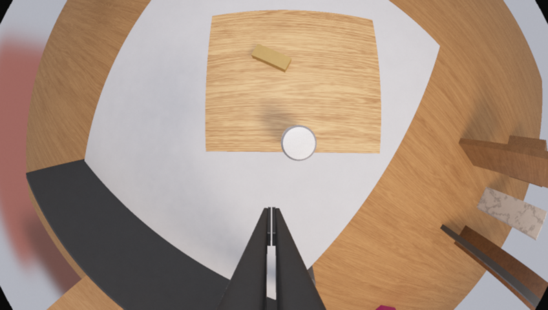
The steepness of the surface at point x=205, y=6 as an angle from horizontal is 0 degrees.
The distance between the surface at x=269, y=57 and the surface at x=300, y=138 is 0.223 m.
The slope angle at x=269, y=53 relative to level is 0 degrees.
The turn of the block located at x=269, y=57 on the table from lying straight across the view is 27 degrees.
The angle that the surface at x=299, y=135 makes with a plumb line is 90 degrees.
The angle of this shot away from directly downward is 9 degrees.
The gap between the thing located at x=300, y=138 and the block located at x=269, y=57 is 0.135 m.
